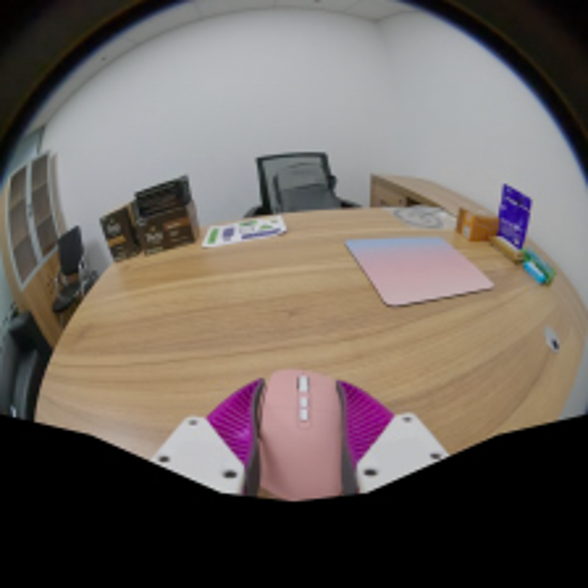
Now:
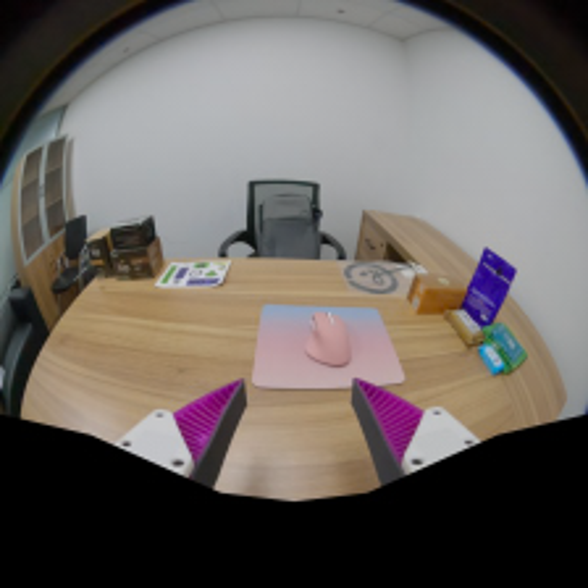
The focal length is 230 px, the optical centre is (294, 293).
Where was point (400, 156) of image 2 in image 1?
[392, 124]
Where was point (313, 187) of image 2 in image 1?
[321, 157]
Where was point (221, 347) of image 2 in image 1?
[327, 281]
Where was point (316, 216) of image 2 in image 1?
[331, 182]
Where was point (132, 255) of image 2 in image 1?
[166, 219]
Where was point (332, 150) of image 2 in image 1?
[328, 124]
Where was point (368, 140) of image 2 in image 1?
[361, 111]
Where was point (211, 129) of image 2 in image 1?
[204, 116]
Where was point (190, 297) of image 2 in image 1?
[254, 248]
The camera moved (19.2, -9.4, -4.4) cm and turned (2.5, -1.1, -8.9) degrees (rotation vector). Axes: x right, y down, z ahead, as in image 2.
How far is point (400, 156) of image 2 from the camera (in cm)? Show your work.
Same point in image 1: (392, 124)
Lens distortion: too large to triangulate
Depth by eye ≈ 142.3 cm
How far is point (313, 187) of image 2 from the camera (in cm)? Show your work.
Same point in image 1: (321, 157)
Lens distortion: too large to triangulate
Depth by eye ≈ 126.0 cm
